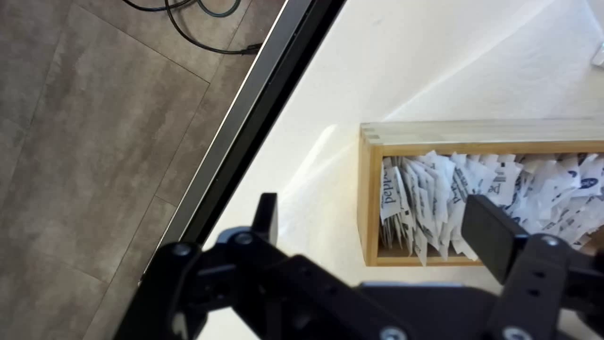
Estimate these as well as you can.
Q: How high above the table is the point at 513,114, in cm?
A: It's 0.0 centimetres up.
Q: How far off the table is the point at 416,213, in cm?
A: It's 7.1 centimetres up.
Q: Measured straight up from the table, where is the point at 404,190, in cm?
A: It's 6.8 centimetres up.
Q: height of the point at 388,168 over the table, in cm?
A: It's 6.3 centimetres up.
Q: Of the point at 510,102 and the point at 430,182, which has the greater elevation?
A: The point at 430,182 is higher.
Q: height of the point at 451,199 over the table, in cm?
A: Its height is 7.7 centimetres.
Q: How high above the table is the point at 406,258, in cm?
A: It's 6.3 centimetres up.
